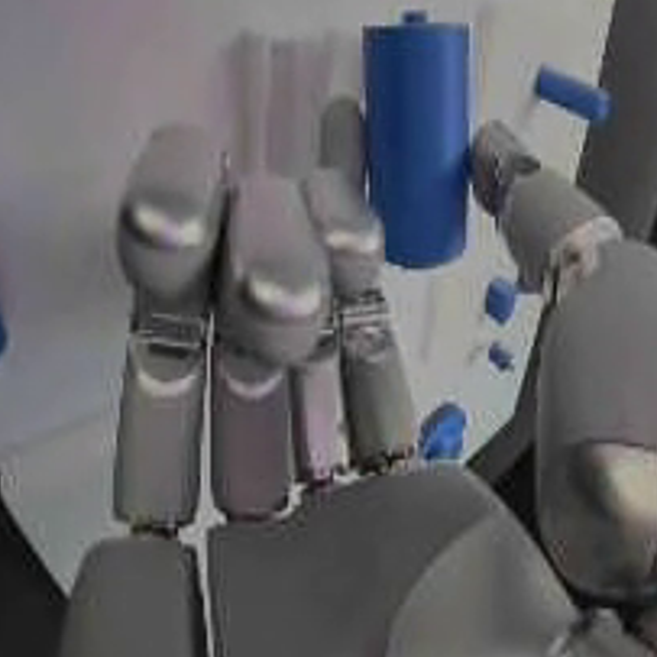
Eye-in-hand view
### Less than 8.6 cm between the lens and the raised white slot block at x=279, y=105? (Y/N)
N

### Does pixel x=76, y=247 appear deeper in the image than pixel x=419, y=370? (Y/N)
N

### Pixel x=156, y=59 to the raised white slot block at x=279, y=105, how far? Roughly is fine.
~4 cm

### Pixel x=325, y=50 closer than 24 cm to the lens? (Y/N)
Y

### Looking at this photo, what's the depth of pixel x=470, y=302? Roughly is fine.
~27 cm

### Which has more distance from the camera: pixel x=156, y=59 or pixel x=623, y=199?
pixel x=623, y=199

### Report the depth value at pixel x=325, y=8. Roughly is fine.
~13 cm

### How much distance lies between pixel x=325, y=8 and pixel x=623, y=199, point to point? Roughly is fine.
~43 cm

